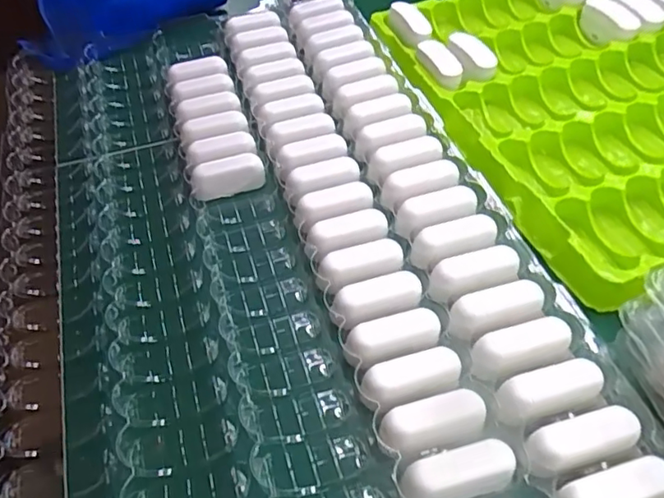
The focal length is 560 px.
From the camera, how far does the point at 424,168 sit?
0.469m

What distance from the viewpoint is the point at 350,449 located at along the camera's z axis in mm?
353

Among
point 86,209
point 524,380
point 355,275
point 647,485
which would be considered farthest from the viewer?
point 86,209

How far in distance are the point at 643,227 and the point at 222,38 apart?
0.445 m

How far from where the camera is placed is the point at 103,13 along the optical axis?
0.681 meters

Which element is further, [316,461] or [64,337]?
[64,337]

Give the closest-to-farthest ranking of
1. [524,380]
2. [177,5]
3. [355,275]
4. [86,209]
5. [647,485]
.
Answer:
[647,485] → [524,380] → [355,275] → [86,209] → [177,5]

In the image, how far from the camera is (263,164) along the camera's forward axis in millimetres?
477

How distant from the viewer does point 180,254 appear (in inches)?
17.15

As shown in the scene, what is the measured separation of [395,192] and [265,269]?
12.2cm

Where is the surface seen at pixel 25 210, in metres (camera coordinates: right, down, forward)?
(-0.264, -0.033, 0.448)

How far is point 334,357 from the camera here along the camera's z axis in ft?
1.286

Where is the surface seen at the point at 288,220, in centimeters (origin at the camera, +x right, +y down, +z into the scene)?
(-3.6, -2.3, 45.5)

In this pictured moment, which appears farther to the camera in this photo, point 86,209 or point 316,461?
point 86,209

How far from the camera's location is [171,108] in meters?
0.518

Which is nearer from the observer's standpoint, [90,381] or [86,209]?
[90,381]

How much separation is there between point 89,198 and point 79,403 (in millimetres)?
191

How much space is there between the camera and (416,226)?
43.6 cm

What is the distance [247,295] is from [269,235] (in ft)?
0.206

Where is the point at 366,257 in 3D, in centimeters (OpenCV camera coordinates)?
(2.4, 0.6, 41.1)

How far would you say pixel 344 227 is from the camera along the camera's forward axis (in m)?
0.428

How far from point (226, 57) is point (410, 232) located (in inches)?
11.94

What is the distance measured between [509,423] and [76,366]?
281 millimetres
